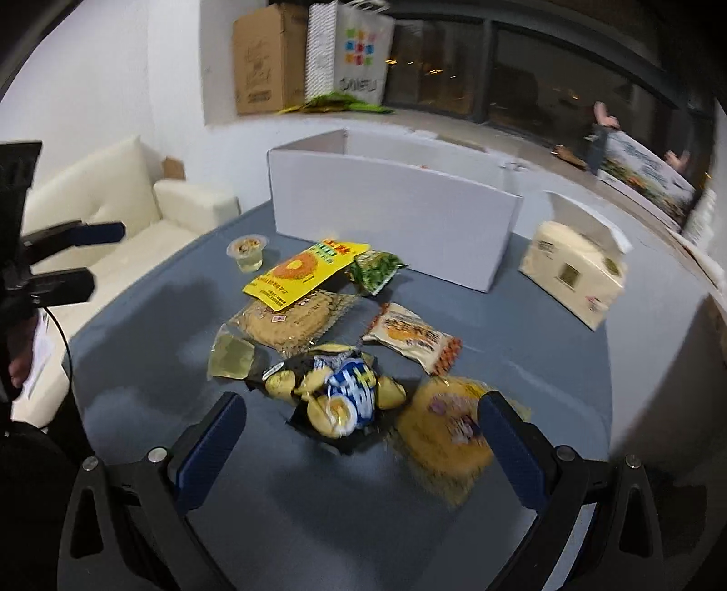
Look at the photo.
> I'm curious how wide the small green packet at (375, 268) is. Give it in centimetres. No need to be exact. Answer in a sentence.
The small green packet at (375, 268) measures 5 centimetres across.
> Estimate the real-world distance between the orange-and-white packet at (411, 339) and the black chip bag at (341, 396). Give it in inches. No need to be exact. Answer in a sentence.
distance from the orange-and-white packet at (411, 339) to the black chip bag at (341, 396) is roughly 4 inches
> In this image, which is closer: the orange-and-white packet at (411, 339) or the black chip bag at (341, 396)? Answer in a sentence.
Of the orange-and-white packet at (411, 339) and the black chip bag at (341, 396), the lower depth value goes to the black chip bag.
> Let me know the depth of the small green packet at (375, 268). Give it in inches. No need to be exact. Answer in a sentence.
Relative to the camera, the small green packet at (375, 268) sits at a depth of 10 inches.
